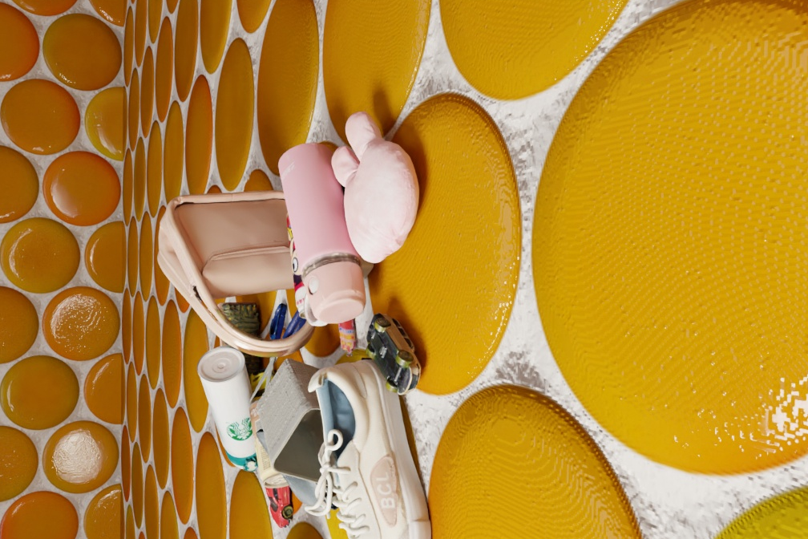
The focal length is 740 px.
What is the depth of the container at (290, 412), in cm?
84.1
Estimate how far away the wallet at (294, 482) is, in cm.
92.2
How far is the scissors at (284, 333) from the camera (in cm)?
101.5
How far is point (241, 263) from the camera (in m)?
0.89
